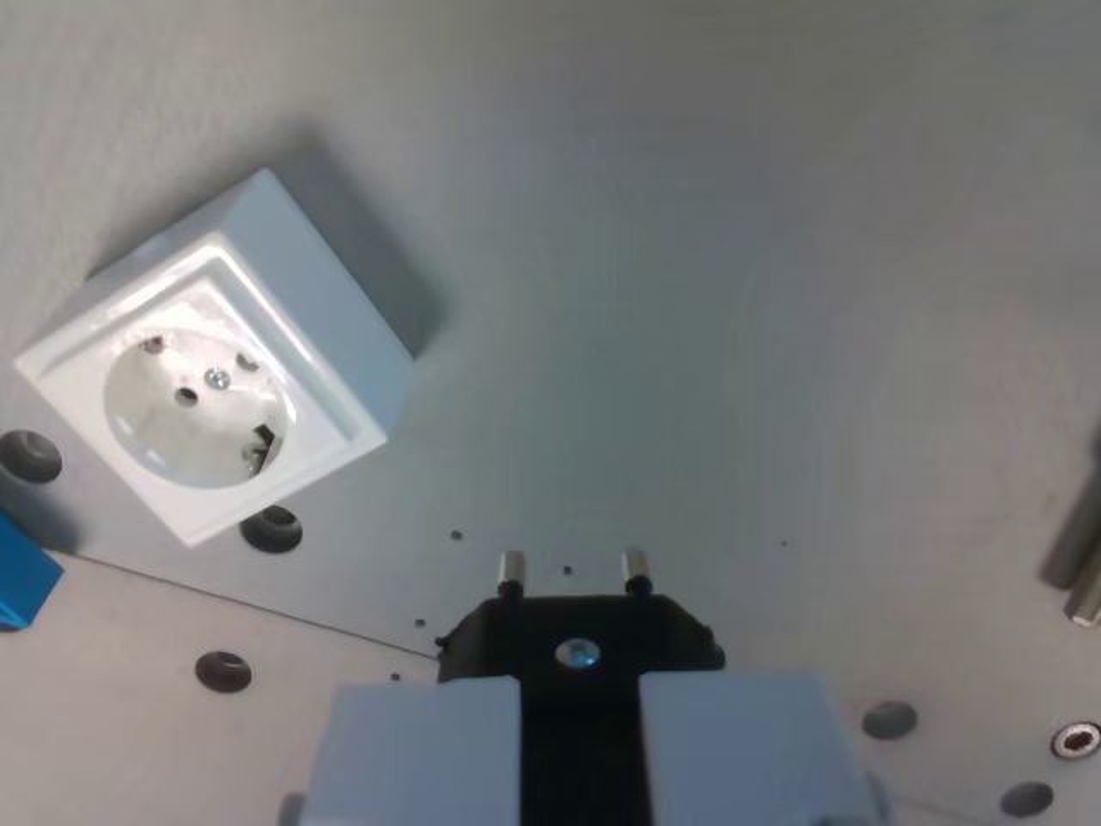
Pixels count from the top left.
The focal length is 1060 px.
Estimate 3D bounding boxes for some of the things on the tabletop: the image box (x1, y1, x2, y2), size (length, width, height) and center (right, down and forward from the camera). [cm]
white power socket: [15, 170, 413, 546], [6.1, 6.1, 5.1], [-7.8, -1.5, 26.2] cm

